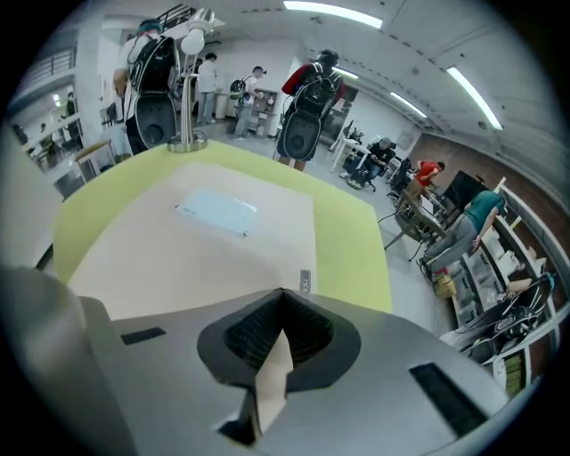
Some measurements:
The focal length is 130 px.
Depth check: is point (374, 174) in front of point (397, 232) from the camera's point of view?
Options: Yes | No
No
i need the depth for point (400, 220)
Options: 2.58 m | 1.49 m | 4.47 m | 7.73 m
1.49 m
Between point (399, 270) and point (312, 168), what's closest to the camera?
Options: point (312, 168) | point (399, 270)
point (399, 270)
Which is further into the scene, point (178, 272) or point (265, 162)?
Options: point (265, 162) | point (178, 272)
point (265, 162)
